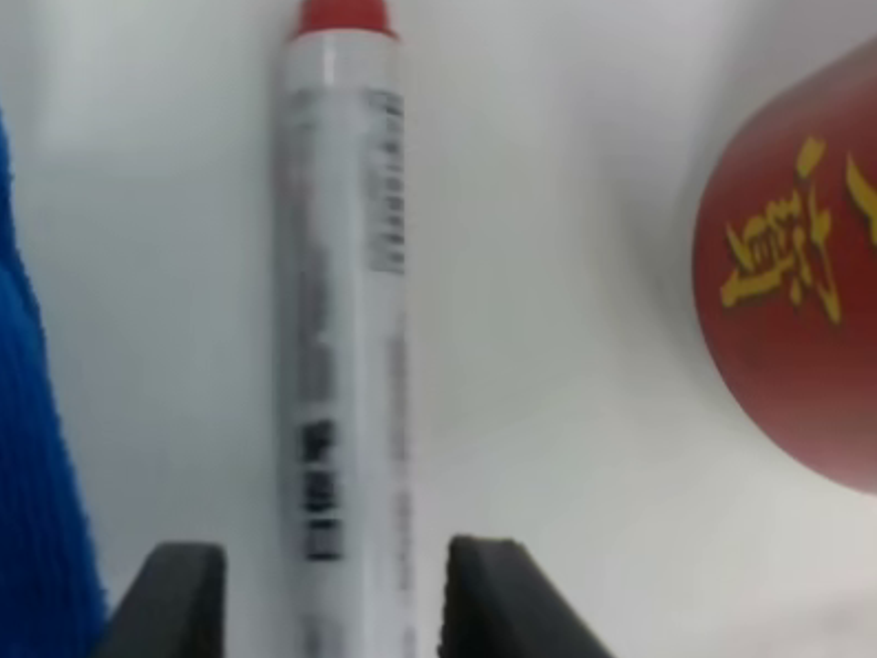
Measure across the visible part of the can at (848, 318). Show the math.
Actual size ≈ 6.0 cm
Endpoints: (848, 56), (848, 484)
Apparent size = 484 − 56 = 428 px
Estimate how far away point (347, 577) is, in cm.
17.1
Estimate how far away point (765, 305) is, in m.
0.18
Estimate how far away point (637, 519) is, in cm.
19.0
